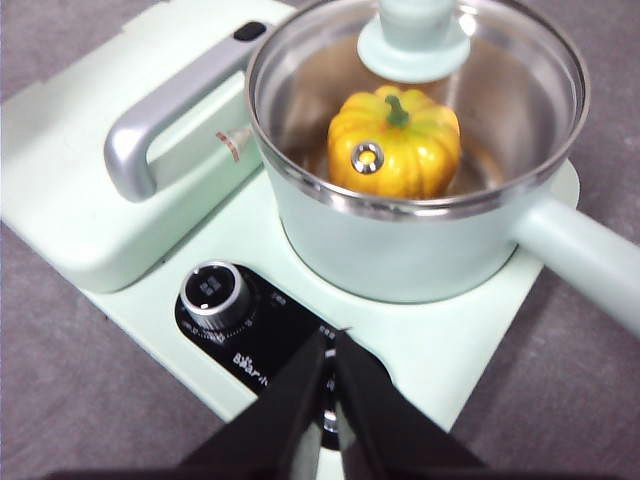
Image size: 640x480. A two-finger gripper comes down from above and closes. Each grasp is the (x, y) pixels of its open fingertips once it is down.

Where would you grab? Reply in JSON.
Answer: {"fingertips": [[203, 258], [232, 349]]}

